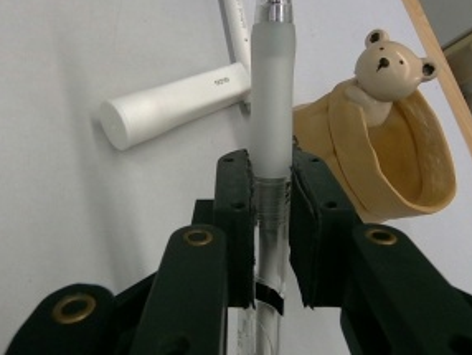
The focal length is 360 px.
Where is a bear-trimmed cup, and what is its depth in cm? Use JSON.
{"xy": [390, 144], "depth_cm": 21.1}
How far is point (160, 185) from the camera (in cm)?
18.4
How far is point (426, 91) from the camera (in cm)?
36.1
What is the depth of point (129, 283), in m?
0.160
